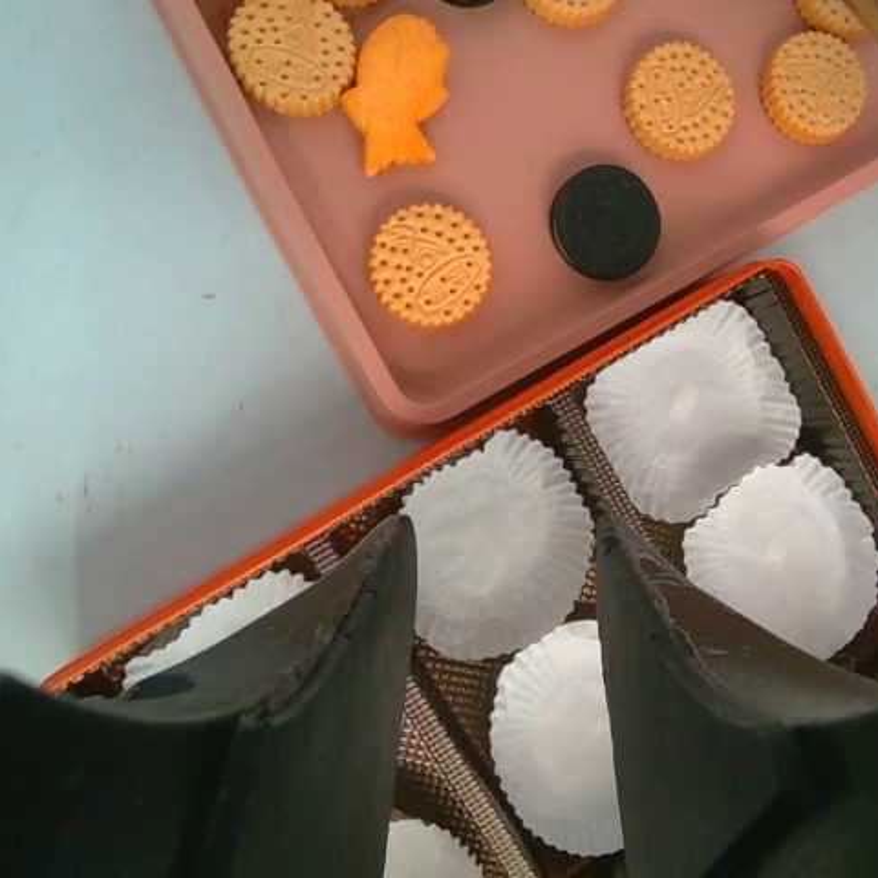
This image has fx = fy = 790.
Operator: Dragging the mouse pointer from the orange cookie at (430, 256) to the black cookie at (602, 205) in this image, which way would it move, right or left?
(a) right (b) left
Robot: (a) right
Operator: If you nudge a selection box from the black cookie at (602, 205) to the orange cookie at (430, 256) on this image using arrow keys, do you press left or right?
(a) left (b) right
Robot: (a) left
